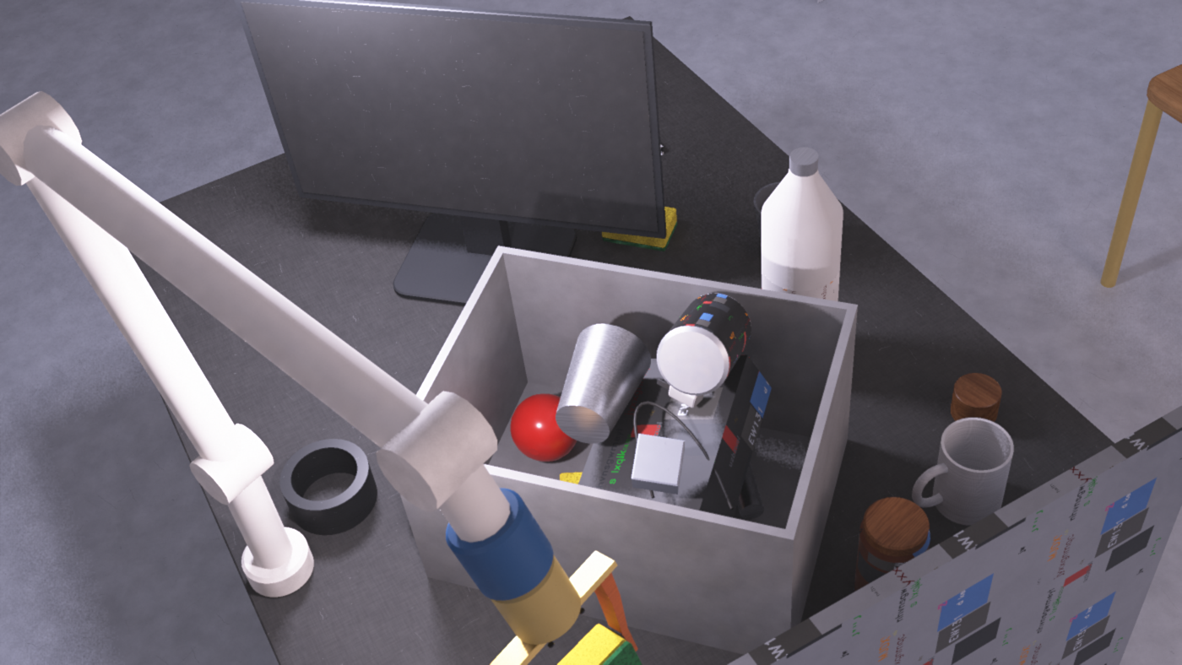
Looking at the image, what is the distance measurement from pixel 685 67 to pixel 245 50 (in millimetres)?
1707

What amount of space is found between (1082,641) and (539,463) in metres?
0.673

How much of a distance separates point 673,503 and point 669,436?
8.4 centimetres

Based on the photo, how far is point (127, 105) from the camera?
323.5cm

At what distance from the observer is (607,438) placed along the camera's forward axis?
1.402m

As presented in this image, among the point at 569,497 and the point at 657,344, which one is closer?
the point at 569,497

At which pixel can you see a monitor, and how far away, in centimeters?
(465, 125), 159.0 centimeters

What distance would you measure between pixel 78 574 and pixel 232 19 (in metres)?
1.732

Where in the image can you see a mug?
[965, 485]

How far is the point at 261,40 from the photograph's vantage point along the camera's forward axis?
157.9 centimetres

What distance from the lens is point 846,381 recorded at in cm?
136.9

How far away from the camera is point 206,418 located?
1.253 m

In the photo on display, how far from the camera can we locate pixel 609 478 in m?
1.366

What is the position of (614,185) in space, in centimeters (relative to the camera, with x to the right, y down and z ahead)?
(2.8, -18.0, 159.6)

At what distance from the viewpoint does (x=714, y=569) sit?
122.9cm

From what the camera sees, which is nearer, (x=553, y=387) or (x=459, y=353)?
(x=459, y=353)

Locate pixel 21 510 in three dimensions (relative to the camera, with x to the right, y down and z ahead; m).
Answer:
(-1.033, 0.322, 2.373)

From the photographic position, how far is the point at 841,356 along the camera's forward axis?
4.256ft

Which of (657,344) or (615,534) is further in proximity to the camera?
(657,344)
